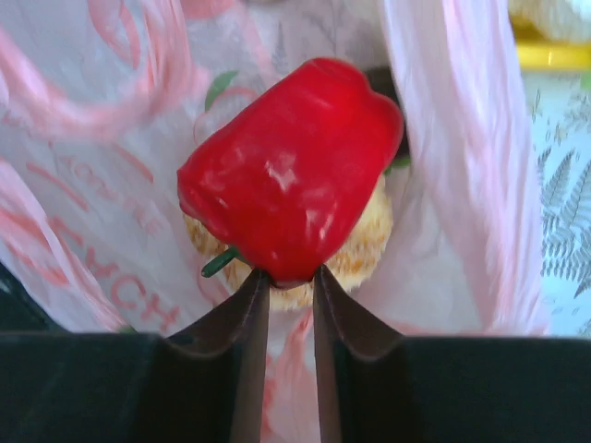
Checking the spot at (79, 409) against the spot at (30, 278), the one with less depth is the spot at (79, 409).
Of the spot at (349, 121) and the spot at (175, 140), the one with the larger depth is the spot at (175, 140).
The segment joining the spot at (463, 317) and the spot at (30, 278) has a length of 355 millimeters.
